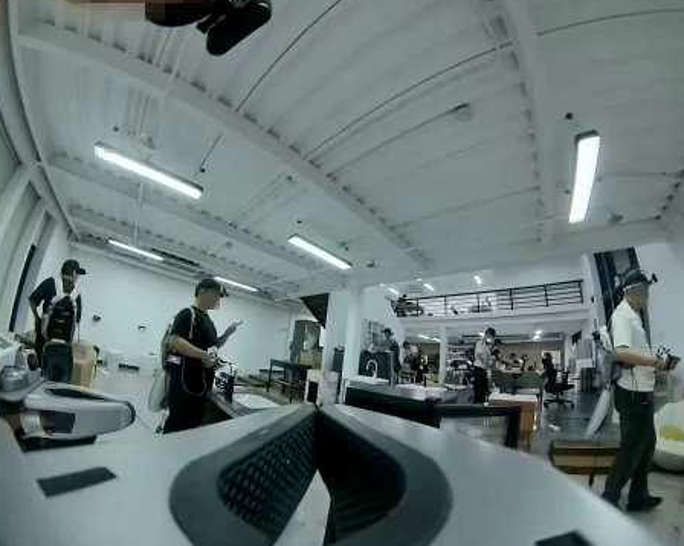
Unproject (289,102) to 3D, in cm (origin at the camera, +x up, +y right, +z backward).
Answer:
(132.1, -38.2, -154.6)

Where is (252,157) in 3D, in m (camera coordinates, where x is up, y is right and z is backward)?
(1.163, -0.870, -2.087)

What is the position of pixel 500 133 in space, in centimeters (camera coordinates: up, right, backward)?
(114.8, 129.9, -156.5)

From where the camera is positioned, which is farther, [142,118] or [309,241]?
[309,241]

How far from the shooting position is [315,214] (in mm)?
2998

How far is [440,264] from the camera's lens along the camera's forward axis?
159.25 inches

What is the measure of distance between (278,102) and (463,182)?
1860 mm

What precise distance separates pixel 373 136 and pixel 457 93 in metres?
0.736

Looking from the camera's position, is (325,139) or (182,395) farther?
(325,139)

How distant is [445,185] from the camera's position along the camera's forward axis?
2.253 metres

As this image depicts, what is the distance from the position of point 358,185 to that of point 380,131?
2.312ft

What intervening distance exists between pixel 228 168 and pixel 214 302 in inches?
57.04

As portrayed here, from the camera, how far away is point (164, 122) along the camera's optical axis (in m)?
1.581

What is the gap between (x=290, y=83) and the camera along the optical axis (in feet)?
4.566

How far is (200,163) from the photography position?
7.003 feet

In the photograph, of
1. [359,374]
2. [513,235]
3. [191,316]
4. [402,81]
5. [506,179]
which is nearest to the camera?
[402,81]

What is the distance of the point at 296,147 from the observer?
77.61 inches

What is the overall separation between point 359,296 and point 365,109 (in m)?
3.695

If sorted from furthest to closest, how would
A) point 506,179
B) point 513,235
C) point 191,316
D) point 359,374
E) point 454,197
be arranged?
point 359,374 → point 513,235 → point 454,197 → point 506,179 → point 191,316

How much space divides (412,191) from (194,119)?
224.4cm

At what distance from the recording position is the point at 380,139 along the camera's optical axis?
1.841 meters

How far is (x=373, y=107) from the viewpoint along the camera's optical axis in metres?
1.558

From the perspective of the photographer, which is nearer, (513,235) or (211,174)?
(211,174)
